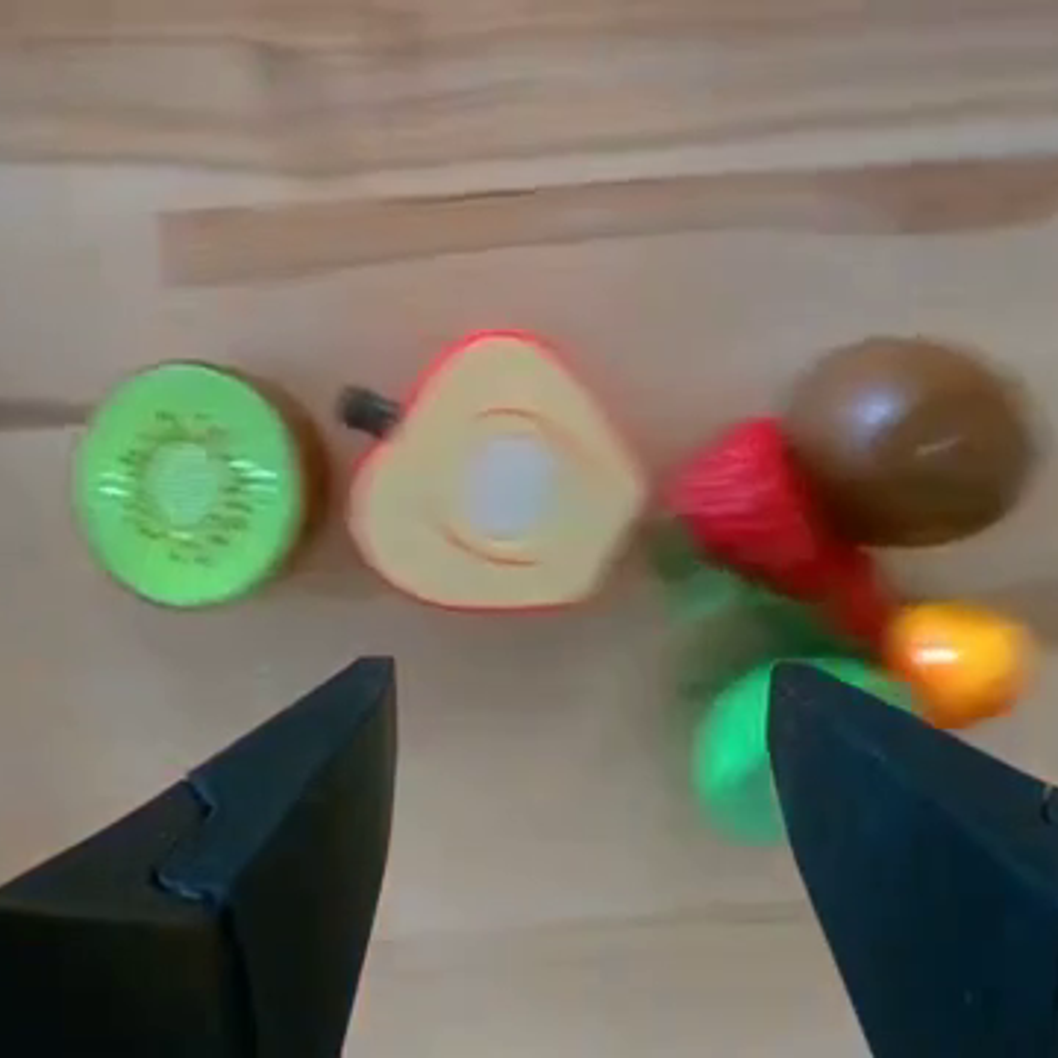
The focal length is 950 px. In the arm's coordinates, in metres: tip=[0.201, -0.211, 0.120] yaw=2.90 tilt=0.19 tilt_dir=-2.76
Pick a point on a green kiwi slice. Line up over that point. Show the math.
Green kiwi slice: pixel (189, 454)
Spot straight below the gripper: (482, 531)
Error right in the image ~ -0.056 m
Error up in the image ~ 0.017 m
Image right, in the arm's axes = (cos(yaw), sin(yaw)) = (cos(2.90), sin(2.90)) = (-0.971, 0.239)
Image up, in the arm's axes = (-sin(yaw), cos(yaw)) = (-0.239, -0.971)
Move = error right * image right + error up * image up = -0.056 * (-0.971, 0.239) + 0.017 * (-0.239, -0.971) = (0.050, -0.030) m
Target = tip + move = (0.201, -0.211) + (0.050, -0.030) = (0.251, -0.241) m
Distance to move = sqrt(0.050**2 + (-0.030)**2) = 0.058 m
Lined up to begin with (within 0.02 m)? 0.058 >= 0.02, so no
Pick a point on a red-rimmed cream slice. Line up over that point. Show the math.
Red-rimmed cream slice: pixel (498, 489)
Spot straight below the gripper: (482, 531)
Error right in the image ~ 0.004 m
Error up in the image ~ 0.009 m
Image right, in the arm's axes = (cos(yaw), sin(yaw)) = (cos(2.90), sin(2.90)) = (-0.971, 0.239)
Image up, in the arm's axes = (-sin(yaw), cos(yaw)) = (-0.239, -0.971)
Move = error right * image right + error up * image up = 0.004 * (-0.971, 0.239) + 0.009 * (-0.239, -0.971) = (-0.006, -0.008) m
Target = tip + move = (0.201, -0.211) + (-0.006, -0.008) = (0.195, -0.219) m
Distance to move = sqrt((-0.006)**2 + (-0.008)**2) = 0.010 m
Lined up to begin with (within 0.02 m)? 0.010 < 0.02, so yes
